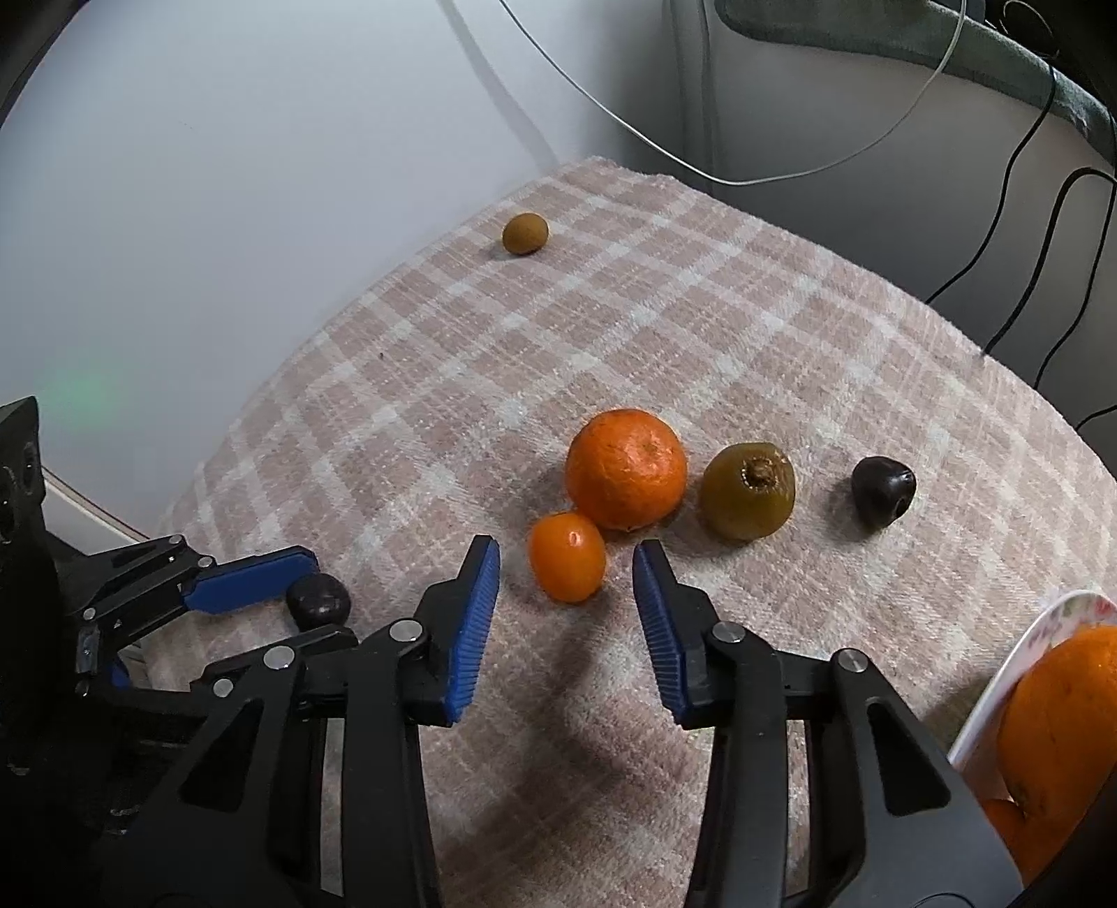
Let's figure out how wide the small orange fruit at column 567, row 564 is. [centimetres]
Edge to edge, the small orange fruit at column 567, row 564 spans 2.3cm.
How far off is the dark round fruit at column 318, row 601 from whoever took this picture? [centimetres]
Seen from the camera, the dark round fruit at column 318, row 601 lies at a depth of 12.7cm.
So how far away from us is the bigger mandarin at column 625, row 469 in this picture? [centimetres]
From the lens, the bigger mandarin at column 625, row 469 is about 12.4cm away.
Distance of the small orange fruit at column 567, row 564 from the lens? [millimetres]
From the viewpoint of this photo, the small orange fruit at column 567, row 564 is 123mm away.
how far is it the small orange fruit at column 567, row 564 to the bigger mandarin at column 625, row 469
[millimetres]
In the real scene, the small orange fruit at column 567, row 564 and the bigger mandarin at column 625, row 469 are separated by 33mm, point to point.
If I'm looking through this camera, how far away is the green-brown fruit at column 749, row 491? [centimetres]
Seen from the camera, the green-brown fruit at column 749, row 491 lies at a depth of 11.8cm.
